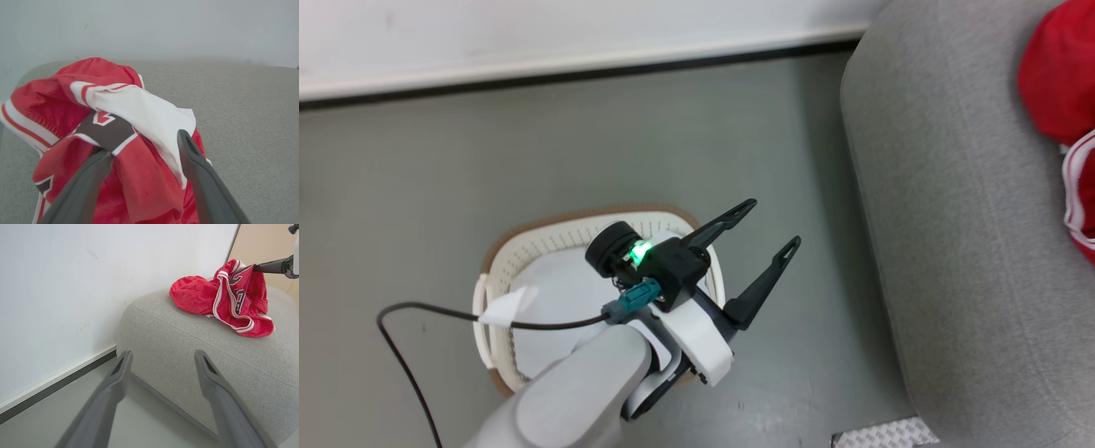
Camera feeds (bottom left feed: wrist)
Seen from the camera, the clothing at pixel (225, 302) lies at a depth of 370 millimeters.
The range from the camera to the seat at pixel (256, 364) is 316 millimeters.
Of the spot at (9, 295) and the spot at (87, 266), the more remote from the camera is the spot at (87, 266).
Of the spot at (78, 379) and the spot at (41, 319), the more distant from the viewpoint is the spot at (78, 379).
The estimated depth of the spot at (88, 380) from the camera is 595 millimeters.
